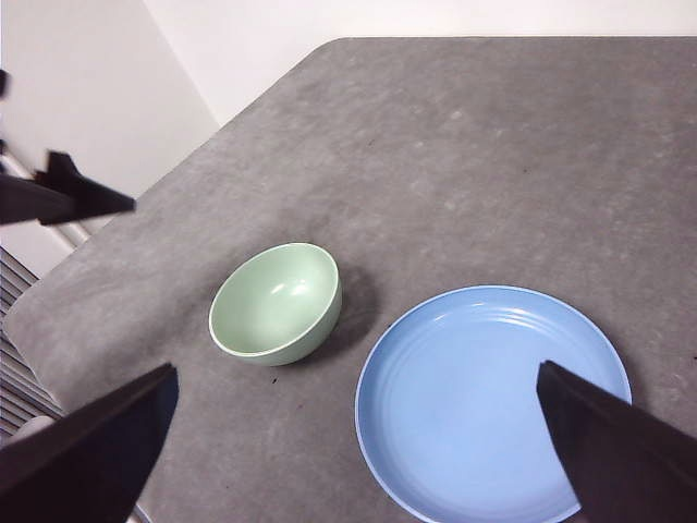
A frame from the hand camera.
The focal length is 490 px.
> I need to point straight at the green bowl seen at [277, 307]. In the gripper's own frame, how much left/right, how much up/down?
Left 8.6cm / down 16.6cm
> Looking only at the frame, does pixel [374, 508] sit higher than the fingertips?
No
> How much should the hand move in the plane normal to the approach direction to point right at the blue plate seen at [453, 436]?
Right 7.2cm / down 18.7cm
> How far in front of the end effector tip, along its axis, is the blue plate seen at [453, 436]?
19.5cm
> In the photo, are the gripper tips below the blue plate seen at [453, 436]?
No
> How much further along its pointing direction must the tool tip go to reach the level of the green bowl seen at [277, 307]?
36.8cm
